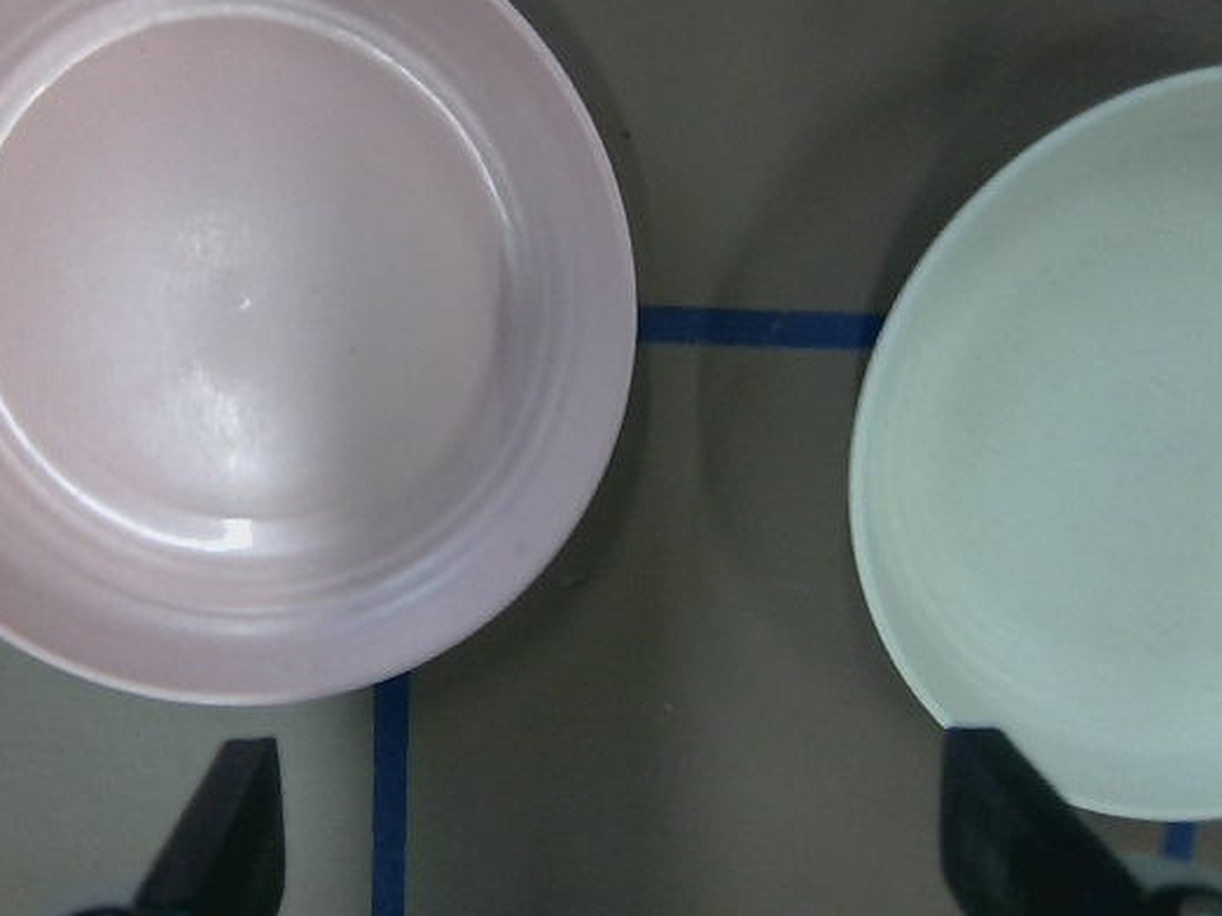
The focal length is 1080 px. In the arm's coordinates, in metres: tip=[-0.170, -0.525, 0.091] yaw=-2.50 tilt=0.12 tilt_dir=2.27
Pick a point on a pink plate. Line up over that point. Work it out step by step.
Pink plate: at (213, 272)
Going straight down, the gripper lands at: (566, 493)
Gap right in the image ≈ -0.091 m
Gap up in the image ≈ 0.054 m
Image right, in the arm's axes = (cos(yaw), sin(yaw)) = (cos(-2.50), sin(-2.50)) = (-0.801, -0.598)
Image up, in the arm's axes = (-sin(yaw), cos(yaw)) = (0.598, -0.801)
Move = gap right × image right + gap up × image up = -0.091 × (-0.801, -0.598) + 0.054 × (0.598, -0.801) = (0.105, 0.011) m
New position = tip + move = (-0.170, -0.525) + (0.105, 0.011) = (-0.065, -0.514) m
Distance to move = √(0.105² + 0.011²) = 0.106 m
Lined up before the move (within 0.02 m)? 0.106 ≥ 0.02, so no
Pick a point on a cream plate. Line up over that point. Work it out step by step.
Cream plate: at (1099, 461)
Going straight down, the gripper lands at: (566, 493)
Gap right in the image ≈ 0.148 m
Gap up in the image ≈ -0.001 m
Image right, in the arm's axes = (cos(yaw), sin(yaw)) = (cos(-2.50), sin(-2.50)) = (-0.801, -0.598)
Image up, in the arm's axes = (-sin(yaw), cos(yaw)) = (0.598, -0.801)
Move = gap right × image right + gap up × image up = 0.148 × (-0.801, -0.598) + (-0.001) × (0.598, -0.801) = (-0.119, -0.088) m
New position = tip + move = (-0.170, -0.525) + (-0.119, -0.088) = (-0.289, -0.613) m
Distance to move = √((-0.119)² + (-0.088)²) = 0.148 m
Lined up before the move (within 0.02 m)? 0.148 ≥ 0.02, so no
